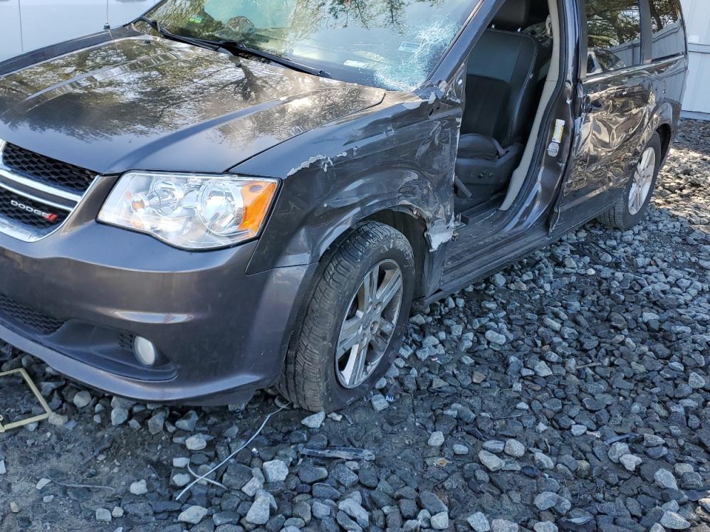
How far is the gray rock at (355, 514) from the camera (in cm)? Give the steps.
Endpoints: (339, 501), (369, 525)
True span ≈ 13.0 cm
Span in the image = √((369 - 339)² + (525 - 501)²) = 38 px
Focal length ≈ 770 px
Distance = focal length × true span / span in the image = 770 × 13.0 / 38 = 263.4 cm
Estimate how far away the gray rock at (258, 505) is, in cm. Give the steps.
Endpoints: (267, 491), (251, 524)
True span ≈ 12.3 cm
Span in the image = √((267 - 251)² + (524 - 491)²) = 37 px
Distance = focal length × true span / span in the image = 770 × 12.3 / 37 = 256.0 cm
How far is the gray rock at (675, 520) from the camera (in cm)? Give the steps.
Endpoints: (661, 517), (689, 527)
True span ≈ 11.0 cm
Span in the image = √((689 - 661)² + (527 - 517)²) = 30 px
Distance = focal length × true span / span in the image = 770 × 11.0 / 30 = 282.3 cm
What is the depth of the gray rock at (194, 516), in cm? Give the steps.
Endpoints: (178, 514), (207, 514)
True span ≈ 9.3 cm
Span in the image = 207 - 178 = 29 px
Distance = focal length × true span / span in the image = 770 × 9.3 / 29 = 246.9 cm
